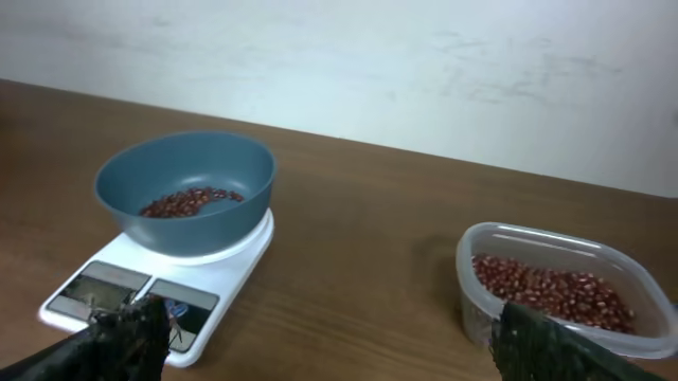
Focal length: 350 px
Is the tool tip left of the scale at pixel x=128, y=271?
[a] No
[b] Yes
a
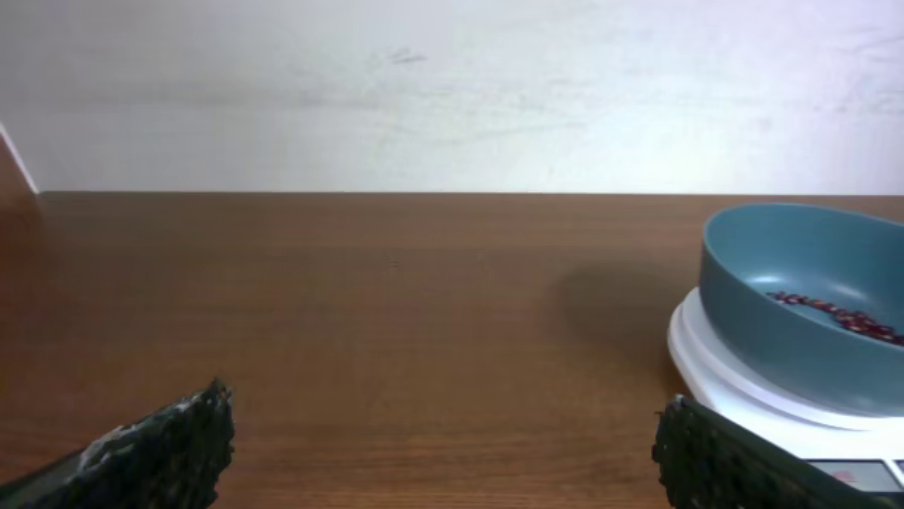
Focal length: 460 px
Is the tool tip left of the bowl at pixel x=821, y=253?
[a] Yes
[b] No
a
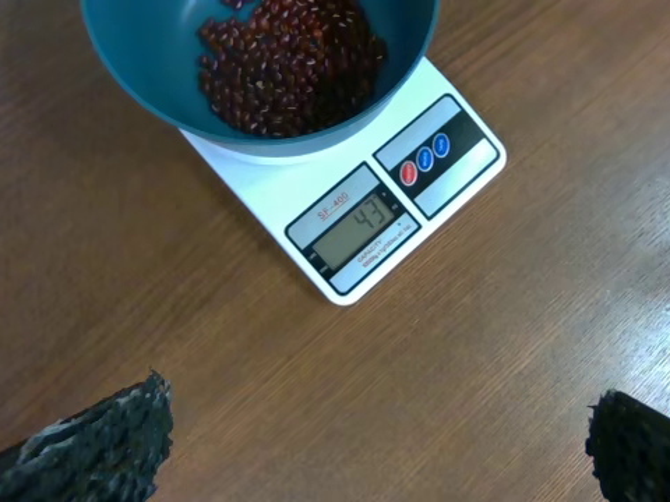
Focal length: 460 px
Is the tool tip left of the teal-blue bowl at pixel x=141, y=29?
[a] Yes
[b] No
b
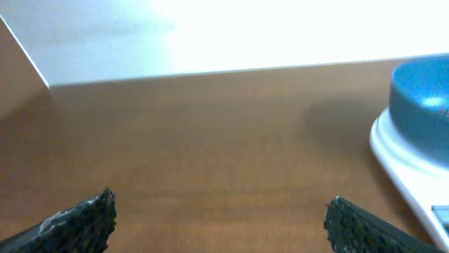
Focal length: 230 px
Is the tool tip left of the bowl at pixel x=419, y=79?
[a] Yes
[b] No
a
